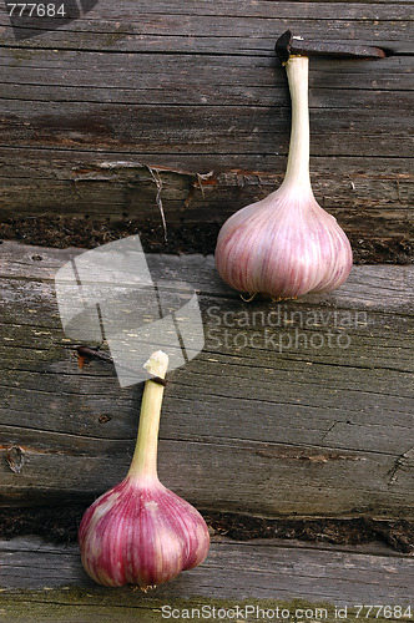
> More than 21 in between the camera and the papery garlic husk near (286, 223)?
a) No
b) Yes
a)
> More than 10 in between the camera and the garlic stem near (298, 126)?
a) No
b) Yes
b)
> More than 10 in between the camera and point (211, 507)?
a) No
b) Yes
b)
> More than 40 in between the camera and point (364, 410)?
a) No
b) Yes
a)
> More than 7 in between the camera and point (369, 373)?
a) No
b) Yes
b)
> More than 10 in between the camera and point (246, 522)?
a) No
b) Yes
b)
